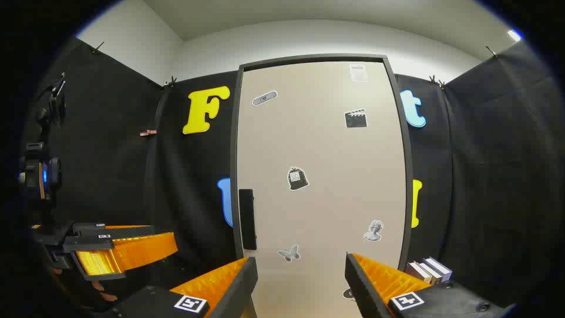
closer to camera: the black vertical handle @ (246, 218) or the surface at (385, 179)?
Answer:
The surface at (385, 179) sits closer.
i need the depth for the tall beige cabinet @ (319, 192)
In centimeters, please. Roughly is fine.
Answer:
Close to 34 cm.
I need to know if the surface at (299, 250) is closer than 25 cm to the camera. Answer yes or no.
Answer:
no
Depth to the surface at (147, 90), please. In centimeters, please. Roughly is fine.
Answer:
I'd estimate 95 cm.
